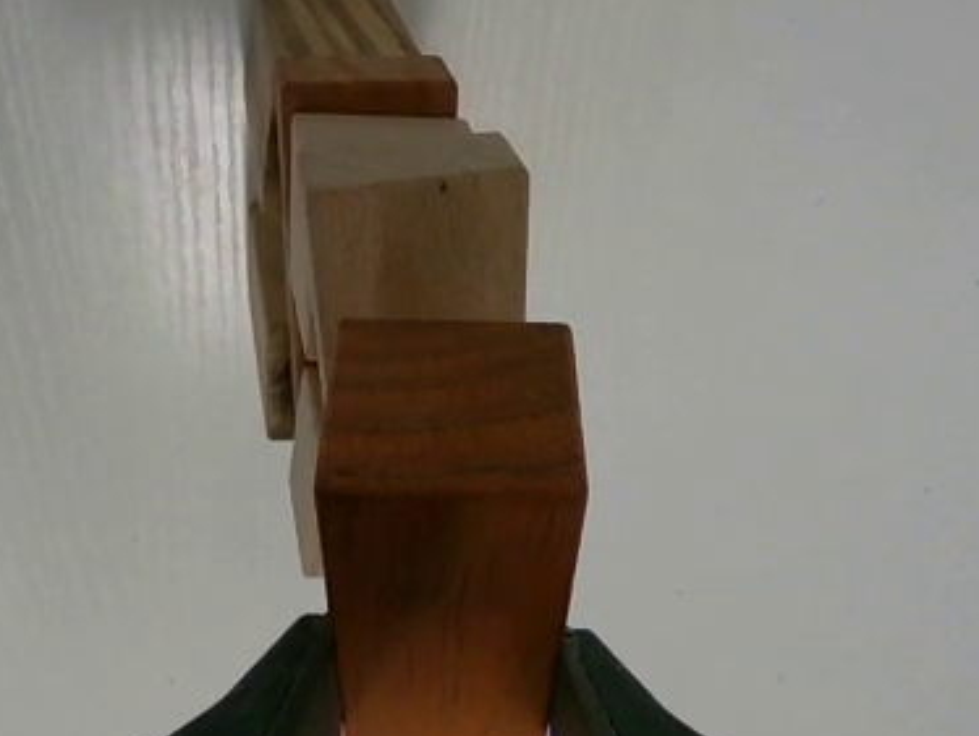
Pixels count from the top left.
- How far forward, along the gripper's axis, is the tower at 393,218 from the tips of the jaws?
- 3.4 cm
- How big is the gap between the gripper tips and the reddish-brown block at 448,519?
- 4.0 cm
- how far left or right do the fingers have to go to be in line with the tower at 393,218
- 0.6 cm left
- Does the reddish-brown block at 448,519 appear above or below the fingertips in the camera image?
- above
